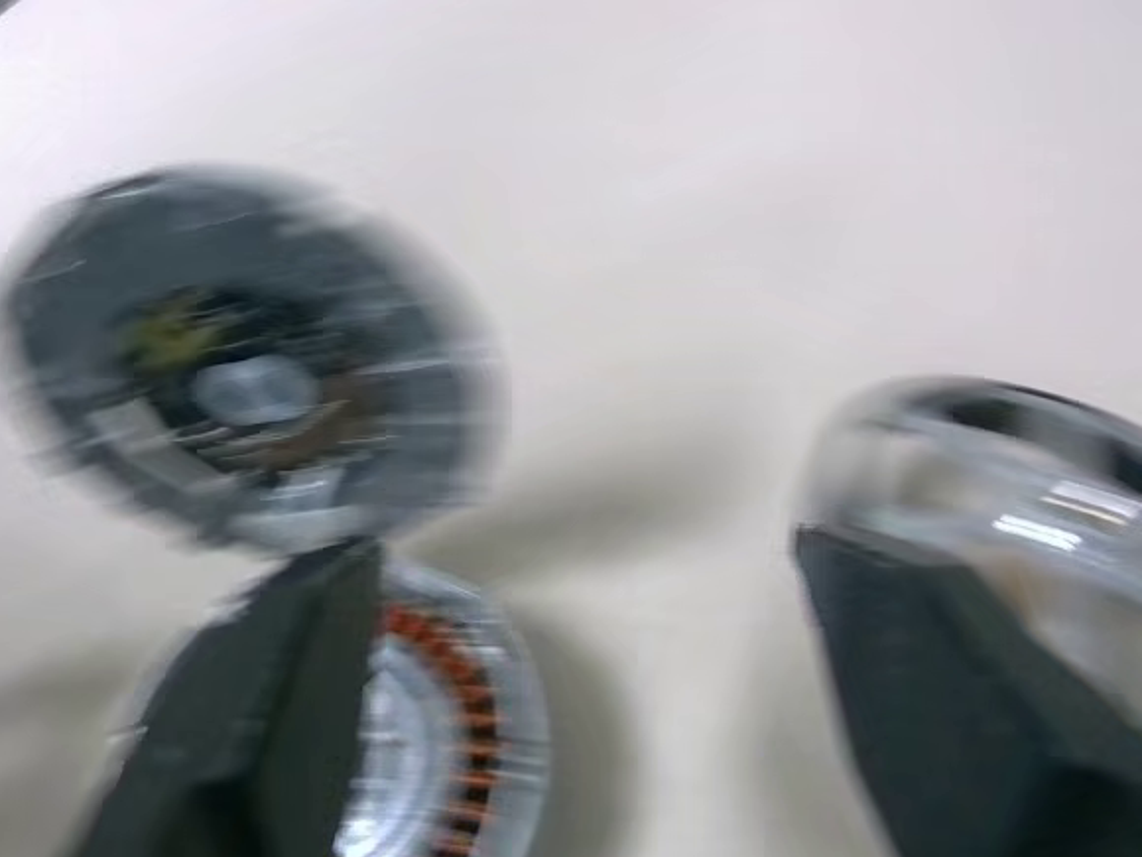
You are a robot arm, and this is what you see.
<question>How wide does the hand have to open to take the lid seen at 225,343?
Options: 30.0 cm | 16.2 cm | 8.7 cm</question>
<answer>8.7 cm</answer>
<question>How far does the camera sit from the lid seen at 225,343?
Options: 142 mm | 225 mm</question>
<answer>142 mm</answer>
